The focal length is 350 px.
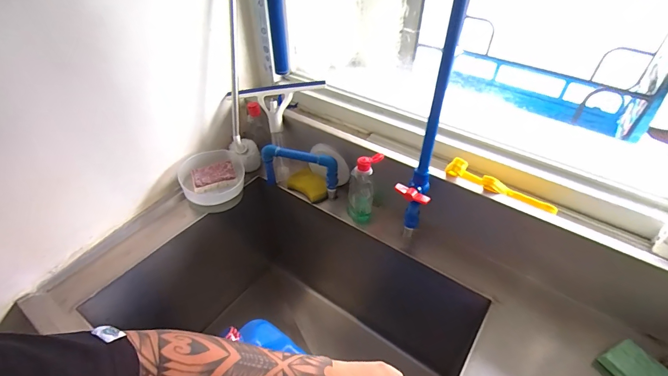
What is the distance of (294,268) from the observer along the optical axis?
1021 mm

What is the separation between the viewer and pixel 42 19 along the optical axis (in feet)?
1.49

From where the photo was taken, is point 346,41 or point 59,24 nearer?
point 59,24

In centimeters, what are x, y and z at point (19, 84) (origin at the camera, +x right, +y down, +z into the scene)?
(-47.1, -15.6, 52.1)

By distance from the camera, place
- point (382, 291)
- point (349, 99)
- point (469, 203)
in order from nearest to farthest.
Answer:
1. point (469, 203)
2. point (349, 99)
3. point (382, 291)

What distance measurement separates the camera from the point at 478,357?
0.56 meters

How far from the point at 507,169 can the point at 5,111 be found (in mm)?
877

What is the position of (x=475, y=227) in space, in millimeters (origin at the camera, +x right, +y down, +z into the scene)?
(298, 84, 736)

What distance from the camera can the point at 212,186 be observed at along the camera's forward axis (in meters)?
0.78

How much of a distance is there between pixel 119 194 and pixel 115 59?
0.27 meters

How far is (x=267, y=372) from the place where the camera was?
1.298ft

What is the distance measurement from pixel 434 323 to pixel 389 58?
801 millimetres

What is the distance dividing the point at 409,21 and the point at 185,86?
695 millimetres

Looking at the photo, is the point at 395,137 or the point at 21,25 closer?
the point at 21,25

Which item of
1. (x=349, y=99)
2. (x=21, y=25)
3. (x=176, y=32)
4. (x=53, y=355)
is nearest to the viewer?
(x=53, y=355)

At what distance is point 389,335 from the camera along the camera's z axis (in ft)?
3.05

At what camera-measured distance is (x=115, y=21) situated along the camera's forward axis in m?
0.56

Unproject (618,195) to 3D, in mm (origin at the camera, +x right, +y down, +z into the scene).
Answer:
(491, 12, 600)

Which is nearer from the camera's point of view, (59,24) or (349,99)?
(59,24)

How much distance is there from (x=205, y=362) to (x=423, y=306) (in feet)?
2.06

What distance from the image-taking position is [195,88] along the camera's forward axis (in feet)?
2.64

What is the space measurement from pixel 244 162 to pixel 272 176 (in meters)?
0.07

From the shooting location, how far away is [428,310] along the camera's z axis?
861 millimetres
